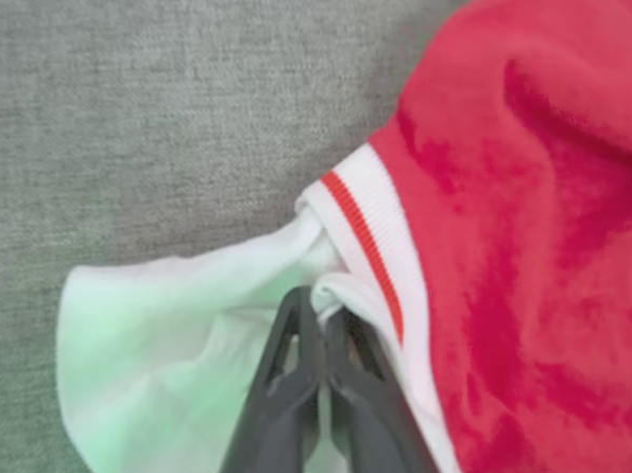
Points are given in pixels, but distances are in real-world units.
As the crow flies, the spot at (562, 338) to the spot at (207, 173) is 9.6 centimetres.
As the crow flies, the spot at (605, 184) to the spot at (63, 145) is 13.1 centimetres.
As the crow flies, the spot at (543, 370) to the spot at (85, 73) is 12.7 centimetres.
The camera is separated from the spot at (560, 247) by 13.0 centimetres.
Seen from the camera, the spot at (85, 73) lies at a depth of 11.0 centimetres.
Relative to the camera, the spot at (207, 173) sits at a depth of 11.3 centimetres.
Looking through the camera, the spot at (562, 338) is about 12.9 centimetres away.
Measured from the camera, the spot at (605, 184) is 13.3 centimetres away.
